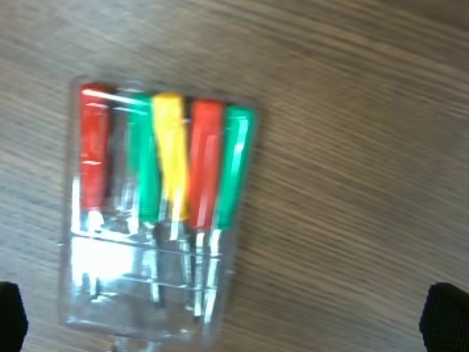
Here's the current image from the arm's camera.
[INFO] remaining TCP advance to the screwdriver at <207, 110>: 8.3 cm
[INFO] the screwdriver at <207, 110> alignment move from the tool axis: Left by 0.7 cm, up by 1.4 cm
